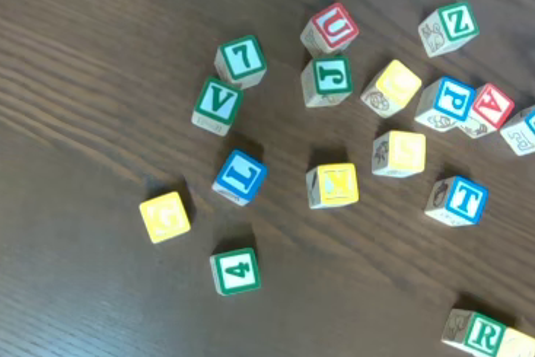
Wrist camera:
1. Coming at the yellow cube at 161,210 from the same side as the yellow block at 397,83: is that the left or right in the camera image?
right
2. In a swap of the yellow cube at 161,210 and the yellow block at 397,83, is the yellow block at 397,83's trip across the image toward the left or right?
left
